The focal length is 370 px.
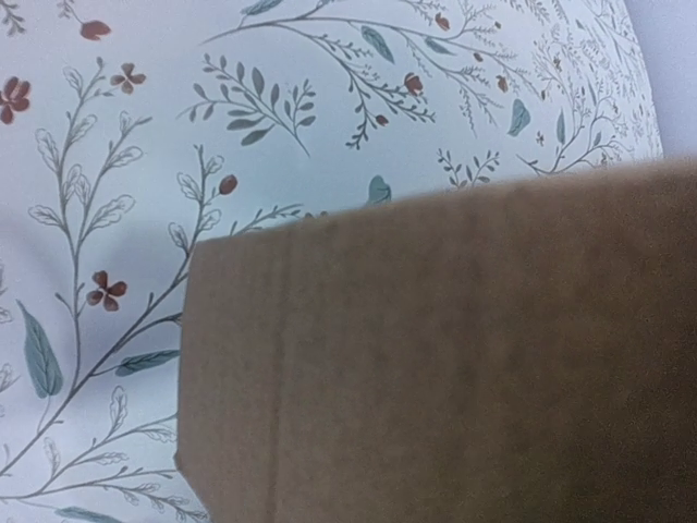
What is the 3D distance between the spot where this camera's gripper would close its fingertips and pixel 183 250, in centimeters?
8.4

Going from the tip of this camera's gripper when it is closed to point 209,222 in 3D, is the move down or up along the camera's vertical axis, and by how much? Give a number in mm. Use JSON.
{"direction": "up", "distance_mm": 64}

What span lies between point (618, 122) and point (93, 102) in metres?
0.45

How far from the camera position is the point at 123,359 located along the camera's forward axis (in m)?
0.11

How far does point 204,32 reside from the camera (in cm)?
11.9

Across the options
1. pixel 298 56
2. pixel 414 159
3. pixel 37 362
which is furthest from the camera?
pixel 414 159

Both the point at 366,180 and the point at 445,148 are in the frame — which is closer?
the point at 366,180

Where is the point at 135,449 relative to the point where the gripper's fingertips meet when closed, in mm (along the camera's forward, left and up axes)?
(20, 80, -21)

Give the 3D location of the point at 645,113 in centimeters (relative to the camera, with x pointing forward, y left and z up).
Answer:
(37.8, -42.2, 20.0)

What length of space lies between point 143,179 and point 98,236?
2.5 centimetres

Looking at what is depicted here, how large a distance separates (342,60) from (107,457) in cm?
19.0

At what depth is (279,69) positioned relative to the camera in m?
0.14

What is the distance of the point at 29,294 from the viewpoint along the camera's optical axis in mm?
95

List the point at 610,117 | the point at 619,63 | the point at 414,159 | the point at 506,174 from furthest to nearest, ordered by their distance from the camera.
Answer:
the point at 619,63 → the point at 610,117 → the point at 506,174 → the point at 414,159

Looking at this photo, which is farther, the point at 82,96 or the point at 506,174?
the point at 506,174

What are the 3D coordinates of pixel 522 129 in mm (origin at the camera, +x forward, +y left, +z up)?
(213, -115, 82)

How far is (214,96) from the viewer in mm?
124

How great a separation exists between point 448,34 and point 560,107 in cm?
12.5

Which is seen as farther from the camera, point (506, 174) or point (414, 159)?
point (506, 174)

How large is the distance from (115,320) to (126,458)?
5.5 centimetres

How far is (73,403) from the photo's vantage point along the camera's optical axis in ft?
0.33

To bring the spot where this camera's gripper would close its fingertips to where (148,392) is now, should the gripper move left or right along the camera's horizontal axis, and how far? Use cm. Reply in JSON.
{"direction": "left", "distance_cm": 7.2}

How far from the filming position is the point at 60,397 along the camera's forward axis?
0.326ft

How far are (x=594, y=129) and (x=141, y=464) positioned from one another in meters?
0.40

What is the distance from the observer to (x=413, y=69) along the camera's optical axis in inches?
6.61

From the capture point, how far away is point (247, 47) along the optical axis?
0.13m

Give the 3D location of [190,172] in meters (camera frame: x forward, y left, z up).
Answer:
(0.122, 0.055, 0.029)
